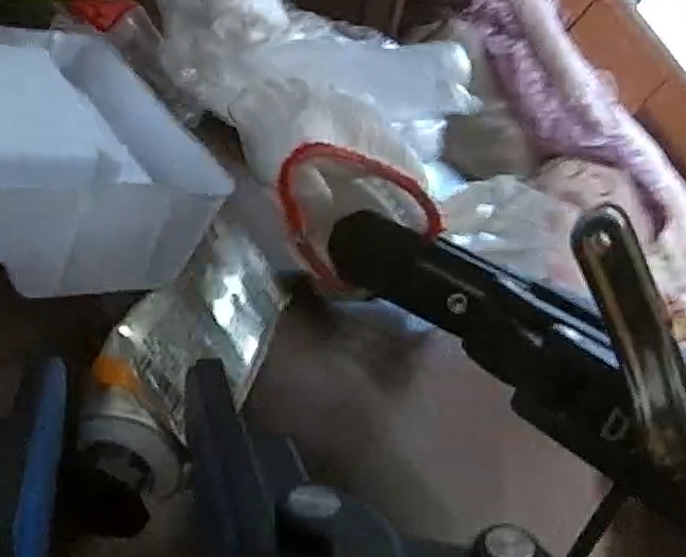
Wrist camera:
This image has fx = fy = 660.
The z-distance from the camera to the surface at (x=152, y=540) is 5.2 inches.
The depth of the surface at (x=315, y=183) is 7.3 inches.
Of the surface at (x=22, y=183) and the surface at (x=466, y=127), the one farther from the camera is the surface at (x=466, y=127).
